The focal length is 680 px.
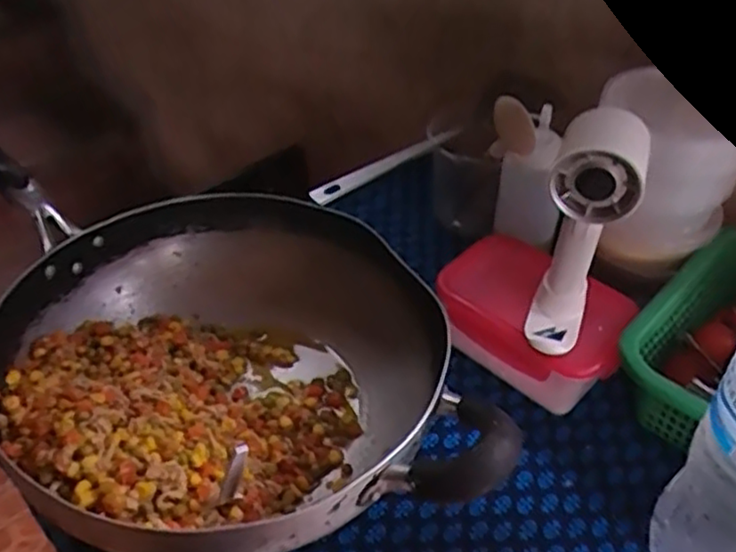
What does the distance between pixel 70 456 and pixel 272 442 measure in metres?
0.146

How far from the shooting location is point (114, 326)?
21.75 inches

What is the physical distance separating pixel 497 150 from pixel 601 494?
30.5 cm

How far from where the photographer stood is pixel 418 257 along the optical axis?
2.324ft

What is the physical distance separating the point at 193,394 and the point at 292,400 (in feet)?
0.253

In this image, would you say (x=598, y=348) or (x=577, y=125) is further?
(x=598, y=348)

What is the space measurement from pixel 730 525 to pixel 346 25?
2.730 ft

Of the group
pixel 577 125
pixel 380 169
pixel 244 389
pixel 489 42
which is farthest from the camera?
pixel 489 42

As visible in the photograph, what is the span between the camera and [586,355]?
516 mm

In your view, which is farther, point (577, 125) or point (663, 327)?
point (663, 327)

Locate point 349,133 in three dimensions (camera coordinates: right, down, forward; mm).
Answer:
(-30, -229, 1102)

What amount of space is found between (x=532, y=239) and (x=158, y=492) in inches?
15.15

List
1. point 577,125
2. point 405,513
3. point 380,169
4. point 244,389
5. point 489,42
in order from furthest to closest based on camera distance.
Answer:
point 489,42
point 380,169
point 244,389
point 405,513
point 577,125

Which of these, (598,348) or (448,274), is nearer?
(598,348)

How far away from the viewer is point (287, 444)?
515 mm

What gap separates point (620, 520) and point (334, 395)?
23.3cm

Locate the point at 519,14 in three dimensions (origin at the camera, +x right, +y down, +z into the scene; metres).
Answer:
(0.171, -0.296, 0.774)

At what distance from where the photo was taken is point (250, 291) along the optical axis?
23.98 inches

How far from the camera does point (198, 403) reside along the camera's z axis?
52.7 cm

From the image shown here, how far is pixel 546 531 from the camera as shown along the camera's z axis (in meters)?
0.492

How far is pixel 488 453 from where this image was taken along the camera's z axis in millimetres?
396

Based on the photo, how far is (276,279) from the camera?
0.607m

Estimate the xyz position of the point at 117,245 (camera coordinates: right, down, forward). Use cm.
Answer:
(-20.8, -2.5, 56.5)
